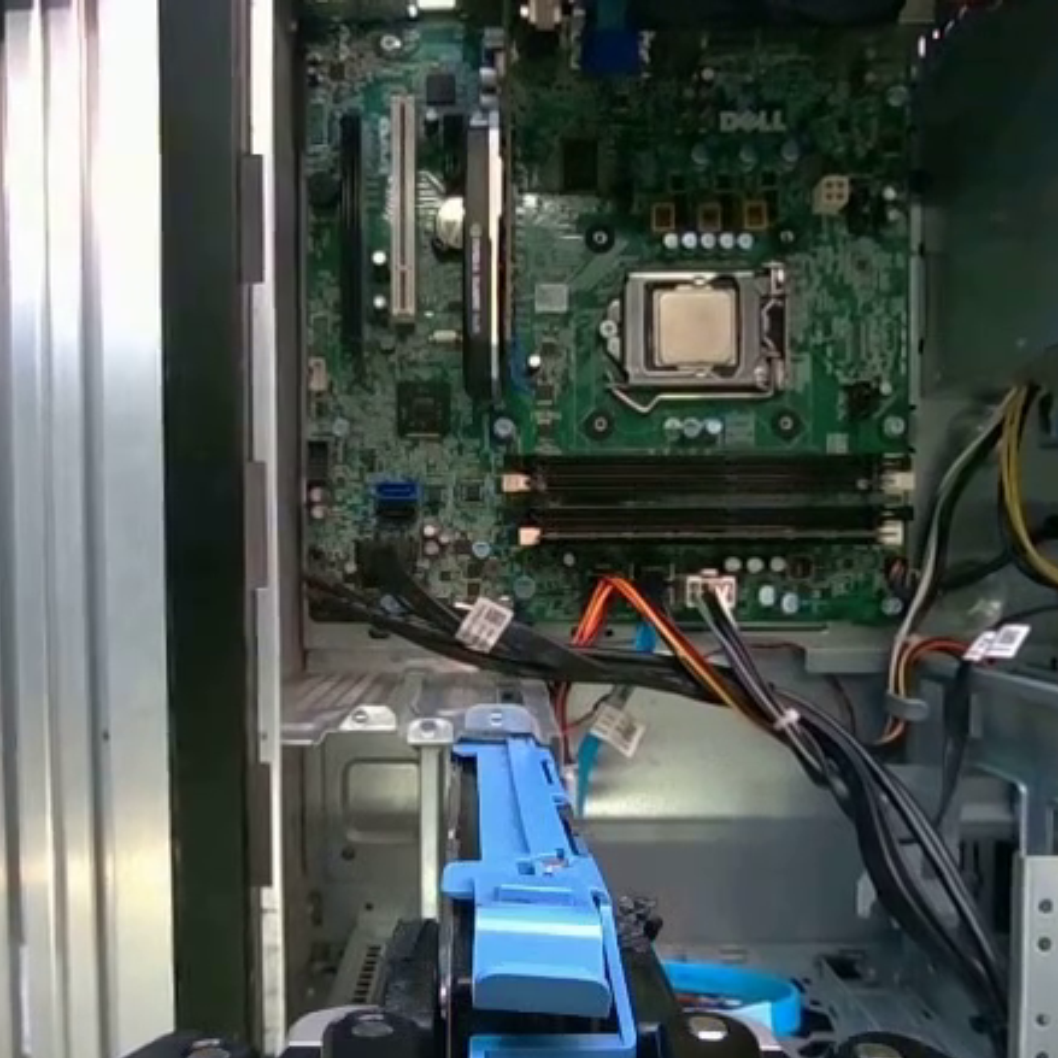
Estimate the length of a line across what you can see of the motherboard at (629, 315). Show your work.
Actual size ≈ 24.2 cm
Edge pixels: (307, 312), (910, 318)
Apparent size = √((910 - 307)² + (318 - 312)²) = 603 px
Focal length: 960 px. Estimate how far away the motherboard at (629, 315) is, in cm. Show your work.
Depth = focal length × actual size / apparent size = 960 × 24.2 / 603 = 38.5 cm
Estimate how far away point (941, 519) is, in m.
0.379
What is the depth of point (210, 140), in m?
0.229
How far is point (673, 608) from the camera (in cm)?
37.6
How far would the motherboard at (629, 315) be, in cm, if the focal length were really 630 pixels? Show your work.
Depth = focal length × actual size / apparent size = 630 × 24.2 / 603 = 25.3 cm
